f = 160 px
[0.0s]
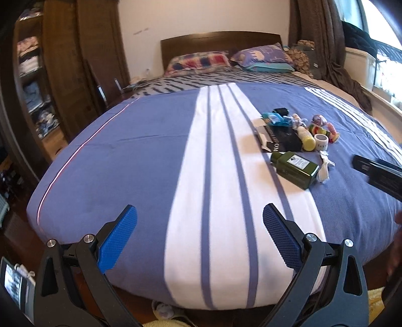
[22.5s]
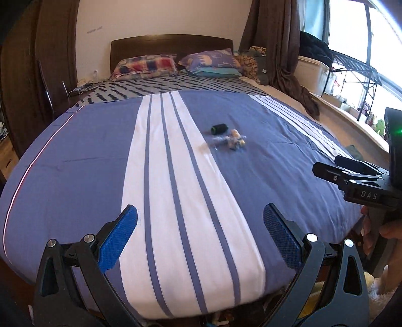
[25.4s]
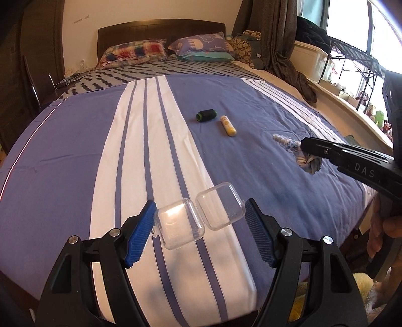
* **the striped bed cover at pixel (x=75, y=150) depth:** 28 centimetres.
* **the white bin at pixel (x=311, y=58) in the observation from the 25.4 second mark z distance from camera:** 81 centimetres.
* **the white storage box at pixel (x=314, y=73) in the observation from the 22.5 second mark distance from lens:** 91 centimetres.
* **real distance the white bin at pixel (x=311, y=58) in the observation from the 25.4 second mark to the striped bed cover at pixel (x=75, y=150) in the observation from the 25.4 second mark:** 156 centimetres.
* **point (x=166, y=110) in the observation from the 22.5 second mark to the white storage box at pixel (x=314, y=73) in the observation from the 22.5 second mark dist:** 129 centimetres.
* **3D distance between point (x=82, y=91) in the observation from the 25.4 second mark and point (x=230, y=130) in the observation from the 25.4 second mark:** 85 centimetres.
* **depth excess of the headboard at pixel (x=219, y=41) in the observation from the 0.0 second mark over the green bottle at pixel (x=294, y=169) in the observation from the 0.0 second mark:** 120 centimetres.
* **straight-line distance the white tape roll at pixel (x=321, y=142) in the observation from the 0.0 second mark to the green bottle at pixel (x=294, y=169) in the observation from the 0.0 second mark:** 13 centimetres.
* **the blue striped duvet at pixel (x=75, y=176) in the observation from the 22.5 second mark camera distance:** 28 centimetres.
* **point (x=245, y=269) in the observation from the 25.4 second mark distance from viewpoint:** 15 centimetres.
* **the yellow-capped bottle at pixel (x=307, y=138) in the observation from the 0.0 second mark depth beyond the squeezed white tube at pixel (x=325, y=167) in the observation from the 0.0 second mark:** 7 centimetres.
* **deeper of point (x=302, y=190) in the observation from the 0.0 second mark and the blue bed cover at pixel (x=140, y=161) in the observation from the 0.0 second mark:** The blue bed cover at pixel (x=140, y=161) in the observation from the 0.0 second mark.
